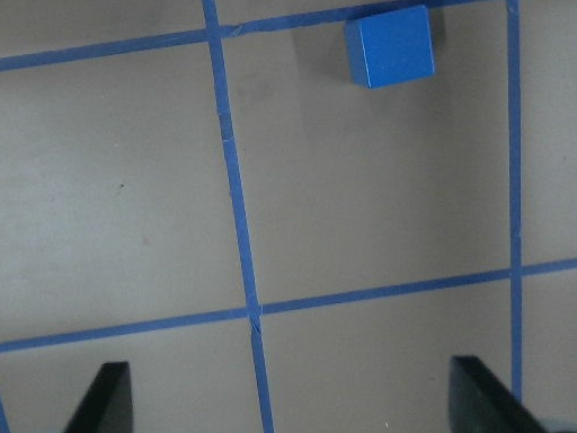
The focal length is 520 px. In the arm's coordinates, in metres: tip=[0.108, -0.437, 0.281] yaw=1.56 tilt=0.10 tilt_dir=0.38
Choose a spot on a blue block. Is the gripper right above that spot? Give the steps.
Blue block: at (389, 43)
Spot straight below the gripper: (249, 181)
Offset right in the picture ≈ 0.099 m
Offset up in the picture ≈ 0.107 m
Picture right, in the arm's axes = (cos(yaw), sin(yaw)) = (cos(1.56), sin(1.56)) = (0.011, 1.000)
Picture up, in the arm's axes = (-sin(yaw), cos(yaw)) = (-1.000, 0.011)
Move = offset right · picture right + offset up · picture up = 0.099 · (0.011, 1.000) + 0.107 · (-1.000, 0.011) = (-0.106, 0.100) m
Target = tip + move = (0.108, -0.437) + (-0.106, 0.100) = (0.002, -0.337) m
Length of the move = √((-0.106)² + 0.100²) = 0.146 m
Lined up (within 0.02 m)? 0.146 ≥ 0.02, so no
